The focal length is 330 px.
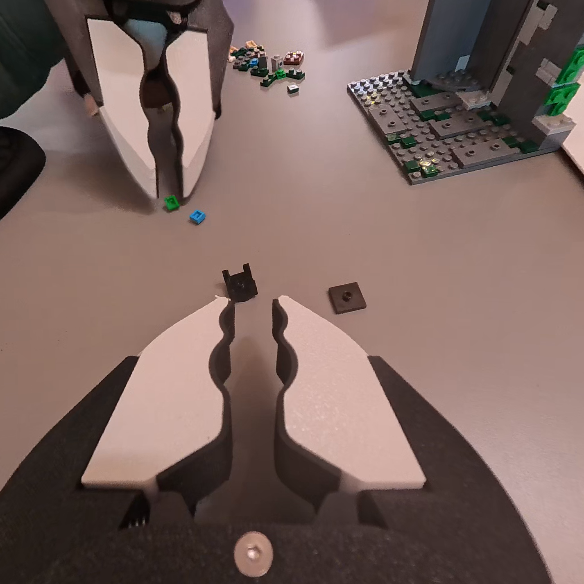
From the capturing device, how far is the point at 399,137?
25.4 cm

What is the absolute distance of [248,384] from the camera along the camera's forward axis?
0.159 metres

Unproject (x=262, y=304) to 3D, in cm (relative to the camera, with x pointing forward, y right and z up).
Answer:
(18.6, -1.7, -0.8)

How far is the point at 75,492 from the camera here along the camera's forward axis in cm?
5.4

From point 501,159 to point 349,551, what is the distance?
257 millimetres

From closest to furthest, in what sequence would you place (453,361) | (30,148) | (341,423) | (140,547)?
(140,547), (341,423), (453,361), (30,148)

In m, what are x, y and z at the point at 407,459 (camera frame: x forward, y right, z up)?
(0.067, 0.023, -0.034)

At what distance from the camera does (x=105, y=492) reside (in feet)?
0.180

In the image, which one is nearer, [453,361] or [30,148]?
[453,361]

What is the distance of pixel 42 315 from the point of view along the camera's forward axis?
0.184 m

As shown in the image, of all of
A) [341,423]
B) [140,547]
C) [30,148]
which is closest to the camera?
[140,547]

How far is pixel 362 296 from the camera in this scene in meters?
0.183

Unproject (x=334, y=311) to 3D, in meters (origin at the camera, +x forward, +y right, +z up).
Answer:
(0.182, 0.022, -0.011)

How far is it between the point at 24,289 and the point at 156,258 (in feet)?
0.290

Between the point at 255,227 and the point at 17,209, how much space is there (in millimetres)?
191

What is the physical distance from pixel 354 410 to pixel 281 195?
0.184 m

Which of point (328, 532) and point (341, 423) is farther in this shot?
point (341, 423)

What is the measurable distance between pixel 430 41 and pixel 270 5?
0.245m

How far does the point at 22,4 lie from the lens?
0.222 m

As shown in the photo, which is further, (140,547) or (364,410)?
(364,410)

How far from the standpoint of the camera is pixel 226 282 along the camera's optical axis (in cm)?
18.3

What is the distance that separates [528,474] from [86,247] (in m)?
0.268

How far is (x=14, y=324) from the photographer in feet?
0.594
